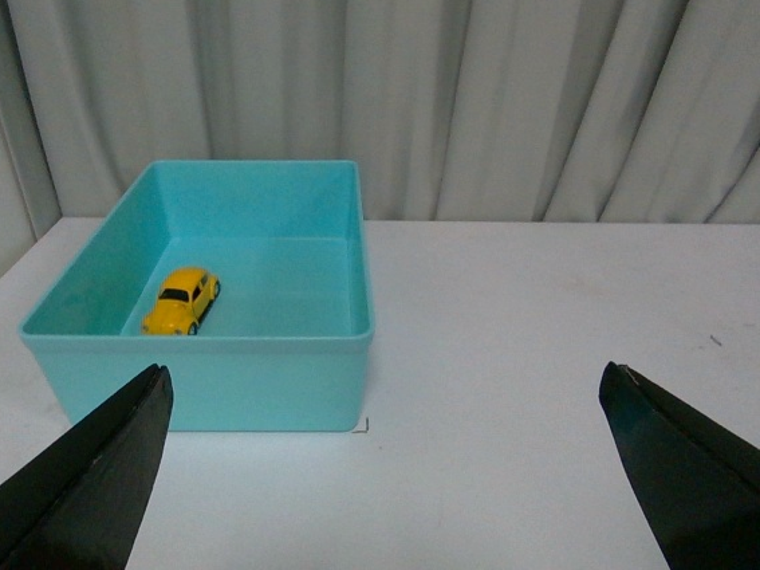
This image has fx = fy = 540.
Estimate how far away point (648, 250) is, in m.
0.666
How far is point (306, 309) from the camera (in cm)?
53.2
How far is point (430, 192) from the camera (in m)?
0.662
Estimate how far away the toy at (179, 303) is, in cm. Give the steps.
True span ≈ 4.5 cm
Edge pixels: (159, 293), (203, 316)
Span in the image = √((203 - 159)² + (316 - 293)²) = 50 px
Depth = focal length · true span / span in the image = 540 · 4.5 / 50 = 48.6 cm
